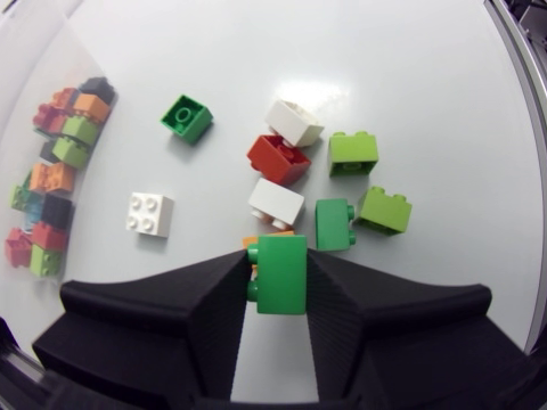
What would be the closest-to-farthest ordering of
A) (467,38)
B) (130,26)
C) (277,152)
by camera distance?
(277,152), (467,38), (130,26)

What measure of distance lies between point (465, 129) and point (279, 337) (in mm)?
237

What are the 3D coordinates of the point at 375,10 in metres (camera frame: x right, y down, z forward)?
(0.120, -0.224, 0.220)

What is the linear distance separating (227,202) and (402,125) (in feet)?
0.518

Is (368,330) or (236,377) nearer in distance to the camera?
(368,330)

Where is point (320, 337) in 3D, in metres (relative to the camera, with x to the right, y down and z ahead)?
(0.014, 0.040, 0.069)

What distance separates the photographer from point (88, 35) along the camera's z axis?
0.299m

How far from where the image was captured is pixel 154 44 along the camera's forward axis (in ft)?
0.831

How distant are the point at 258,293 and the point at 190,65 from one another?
240 millimetres

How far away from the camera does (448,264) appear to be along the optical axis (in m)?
0.164

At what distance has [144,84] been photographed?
23.9 cm

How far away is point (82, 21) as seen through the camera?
32.6 centimetres

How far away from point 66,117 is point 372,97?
286mm

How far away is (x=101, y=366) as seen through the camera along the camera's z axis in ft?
0.106

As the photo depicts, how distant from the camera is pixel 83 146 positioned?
8.39 inches

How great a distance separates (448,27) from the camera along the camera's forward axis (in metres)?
0.204

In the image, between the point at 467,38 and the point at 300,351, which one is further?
the point at 467,38

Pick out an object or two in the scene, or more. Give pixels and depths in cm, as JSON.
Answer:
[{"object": "green brick", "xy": [283, 283], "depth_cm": 9.9}]
